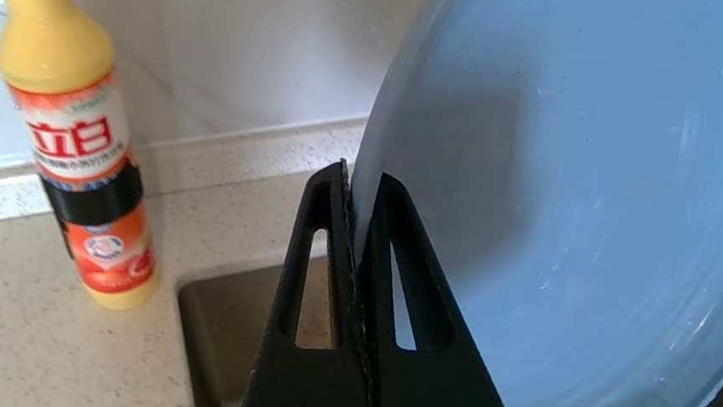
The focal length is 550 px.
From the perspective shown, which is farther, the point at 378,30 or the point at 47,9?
the point at 378,30

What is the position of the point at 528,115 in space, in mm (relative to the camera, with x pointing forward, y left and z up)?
(169, -48, 26)

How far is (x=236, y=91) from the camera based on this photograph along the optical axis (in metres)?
0.451

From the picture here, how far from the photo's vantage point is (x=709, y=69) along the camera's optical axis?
0.659 ft

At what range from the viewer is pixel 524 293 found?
0.194 m

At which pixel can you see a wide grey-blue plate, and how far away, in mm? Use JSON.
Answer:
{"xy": [597, 175], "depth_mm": 195}

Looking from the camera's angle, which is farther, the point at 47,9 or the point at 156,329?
the point at 156,329

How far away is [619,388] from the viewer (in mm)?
217

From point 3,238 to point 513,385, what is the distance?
0.406 meters

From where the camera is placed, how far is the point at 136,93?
1.380 ft

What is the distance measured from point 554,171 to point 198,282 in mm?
313

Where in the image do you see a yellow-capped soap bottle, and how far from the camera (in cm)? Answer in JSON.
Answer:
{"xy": [79, 134], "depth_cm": 30.0}

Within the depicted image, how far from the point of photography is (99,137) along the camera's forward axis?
0.310 metres

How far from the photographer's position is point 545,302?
20.0cm

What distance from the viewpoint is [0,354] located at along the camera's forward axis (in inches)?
13.49

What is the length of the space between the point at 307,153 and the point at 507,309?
331 millimetres

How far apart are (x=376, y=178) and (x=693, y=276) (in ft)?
0.546

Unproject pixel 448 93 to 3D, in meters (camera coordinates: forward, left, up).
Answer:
(0.148, -0.022, 0.029)

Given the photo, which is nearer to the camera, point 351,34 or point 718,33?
point 718,33
